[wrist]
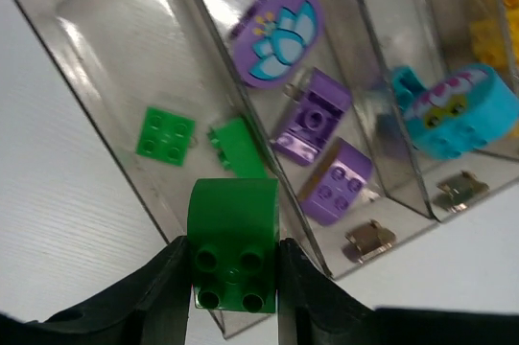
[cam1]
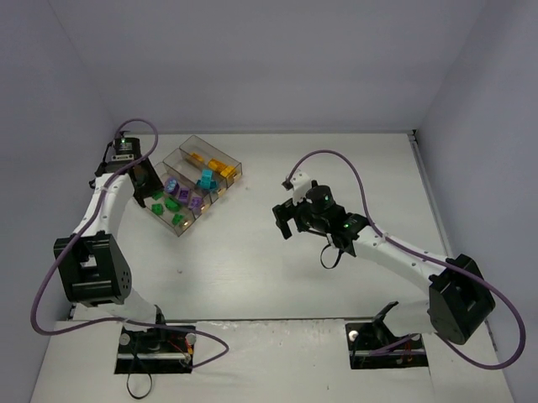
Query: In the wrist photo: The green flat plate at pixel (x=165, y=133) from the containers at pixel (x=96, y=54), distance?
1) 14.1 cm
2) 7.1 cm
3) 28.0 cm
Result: 2)
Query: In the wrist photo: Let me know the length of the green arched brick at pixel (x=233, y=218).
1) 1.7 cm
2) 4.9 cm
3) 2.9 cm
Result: 2)
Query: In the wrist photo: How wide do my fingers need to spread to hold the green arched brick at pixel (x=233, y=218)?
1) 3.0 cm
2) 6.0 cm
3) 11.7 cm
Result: 1)
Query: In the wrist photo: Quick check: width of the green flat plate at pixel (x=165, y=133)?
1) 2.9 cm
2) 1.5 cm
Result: 1)
